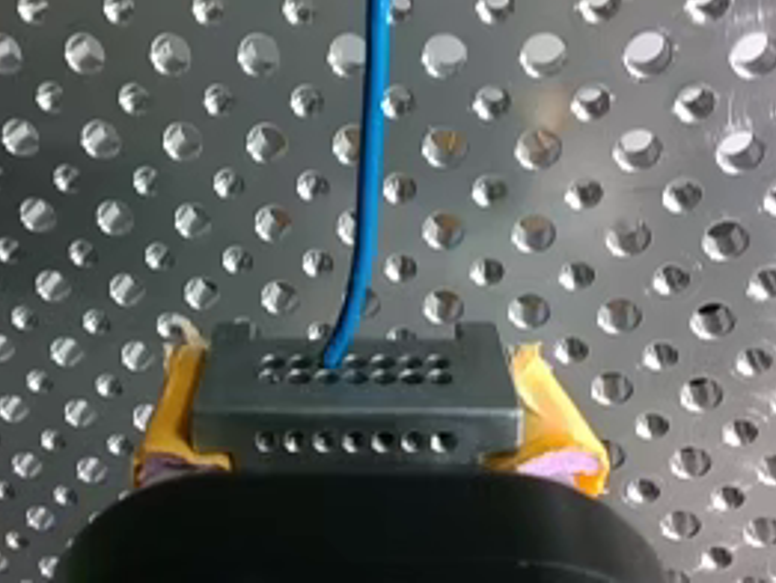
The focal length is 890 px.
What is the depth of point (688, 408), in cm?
21.5
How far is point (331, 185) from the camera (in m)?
0.205
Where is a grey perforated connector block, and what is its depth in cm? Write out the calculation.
Location: (417, 406)
Edges: (197, 397), (515, 397)
Span in pixels = 515 − 197 = 318 px
Actual span ≈ 3.9 cm
Depth = focal length × actual span / span in pixels = 890 × 3.9 / 318 = 10.9 cm
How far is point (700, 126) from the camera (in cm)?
18.4
